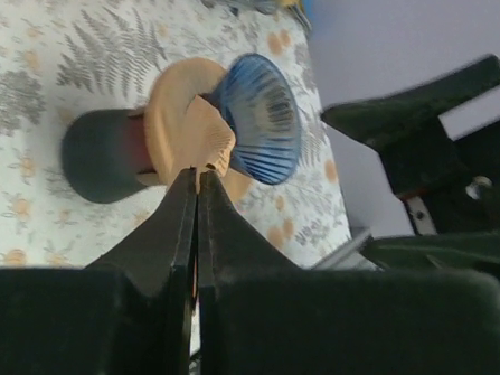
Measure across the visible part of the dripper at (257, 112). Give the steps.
Physical span ≈ 9.7 cm
Edges: (239, 57), (280, 182)
Span in pixels = √((280 − 239)² + (182 − 57)²) = 132 px
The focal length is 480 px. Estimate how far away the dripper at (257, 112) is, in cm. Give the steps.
Distance from the camera = focal length × physical span ÷ span in pixels = 480 × 9.7 ÷ 132 = 35.3 cm
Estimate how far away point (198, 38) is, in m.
0.623
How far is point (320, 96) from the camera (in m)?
0.932
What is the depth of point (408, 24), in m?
0.819
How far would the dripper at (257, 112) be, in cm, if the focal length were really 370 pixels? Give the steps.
Distance from the camera = focal length × physical span ÷ span in pixels = 370 × 9.7 ÷ 132 = 27.2 cm
